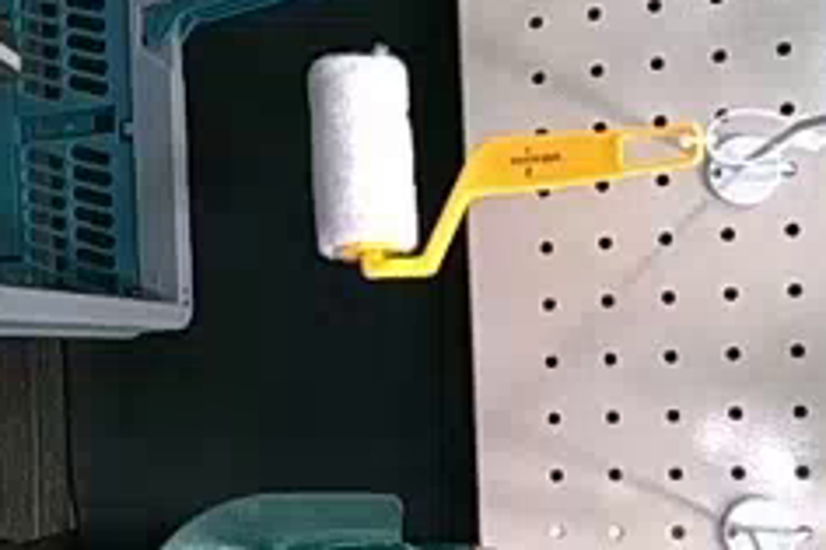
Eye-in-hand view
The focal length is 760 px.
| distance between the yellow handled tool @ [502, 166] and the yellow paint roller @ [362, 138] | 0.059 metres |
